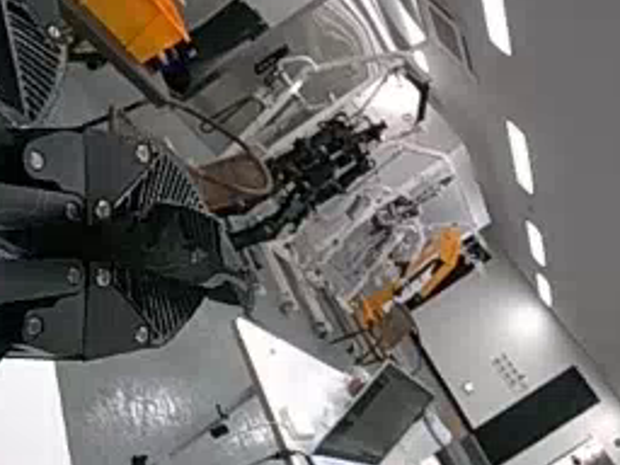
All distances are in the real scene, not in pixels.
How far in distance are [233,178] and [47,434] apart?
1.880 metres

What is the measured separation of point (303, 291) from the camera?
15.717 ft

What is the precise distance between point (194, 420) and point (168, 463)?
1105 mm

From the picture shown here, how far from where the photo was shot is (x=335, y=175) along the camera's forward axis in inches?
132.40

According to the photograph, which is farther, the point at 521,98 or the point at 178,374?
the point at 521,98

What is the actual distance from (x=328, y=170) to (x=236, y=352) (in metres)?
1.225

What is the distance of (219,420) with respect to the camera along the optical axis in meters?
1.157

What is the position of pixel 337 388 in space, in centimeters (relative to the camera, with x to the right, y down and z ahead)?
(7.9, 43.1, 144.2)

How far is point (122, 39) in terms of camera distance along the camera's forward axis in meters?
1.462

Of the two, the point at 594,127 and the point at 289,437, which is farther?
the point at 594,127

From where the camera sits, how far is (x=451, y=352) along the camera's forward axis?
789.1cm

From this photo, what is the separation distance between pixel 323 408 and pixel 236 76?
4.679 meters

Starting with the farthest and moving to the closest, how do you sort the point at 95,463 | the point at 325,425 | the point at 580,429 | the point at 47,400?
the point at 580,429 → the point at 95,463 → the point at 325,425 → the point at 47,400

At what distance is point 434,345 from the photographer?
794.0 centimetres

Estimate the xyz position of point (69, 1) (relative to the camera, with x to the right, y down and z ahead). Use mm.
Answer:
(-570, -553, 1331)

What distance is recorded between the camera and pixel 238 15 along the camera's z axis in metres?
5.652

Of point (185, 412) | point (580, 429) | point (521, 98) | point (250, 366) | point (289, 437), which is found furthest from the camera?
point (580, 429)

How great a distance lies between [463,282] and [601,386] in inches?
109.10

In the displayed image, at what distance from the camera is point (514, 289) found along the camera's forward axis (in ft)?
25.528

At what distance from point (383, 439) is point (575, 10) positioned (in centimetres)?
309.6

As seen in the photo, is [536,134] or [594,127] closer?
[594,127]

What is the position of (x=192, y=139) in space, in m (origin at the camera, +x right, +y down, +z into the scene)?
(-0.987, -0.796, 4.650)

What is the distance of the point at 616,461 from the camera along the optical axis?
7.570m
